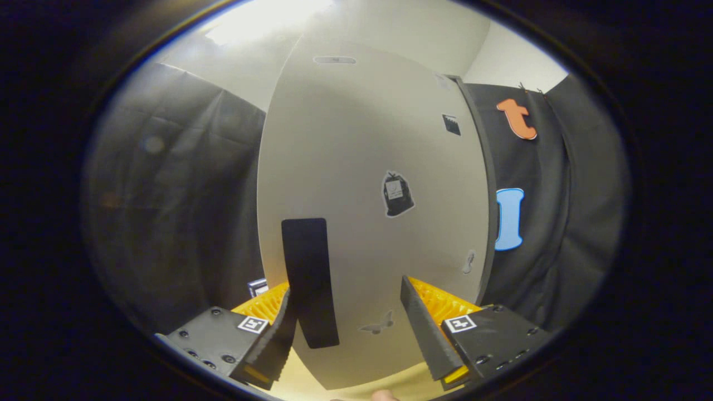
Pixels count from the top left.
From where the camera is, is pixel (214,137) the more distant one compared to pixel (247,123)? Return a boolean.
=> false
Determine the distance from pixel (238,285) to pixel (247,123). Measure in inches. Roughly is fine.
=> ~40 inches
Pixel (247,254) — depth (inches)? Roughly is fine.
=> ~31 inches
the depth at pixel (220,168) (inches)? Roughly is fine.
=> ~27 inches
